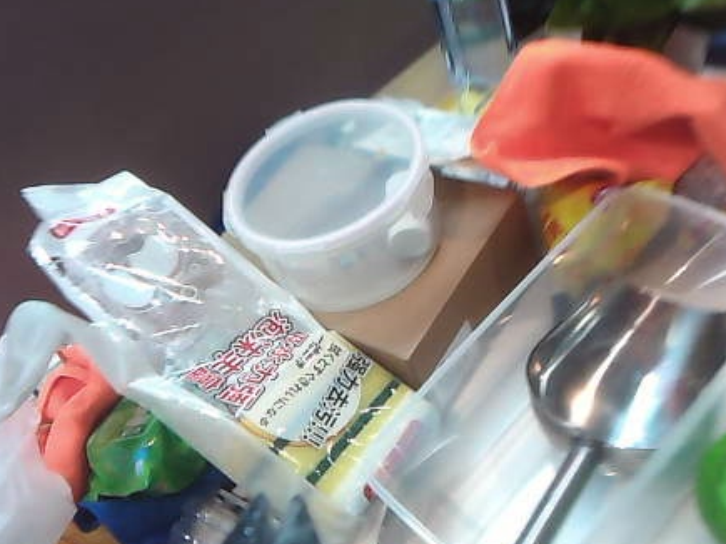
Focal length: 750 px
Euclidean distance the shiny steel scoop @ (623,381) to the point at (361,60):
17.2 in
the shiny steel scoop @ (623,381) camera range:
20.4 in
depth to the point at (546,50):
20.2 in
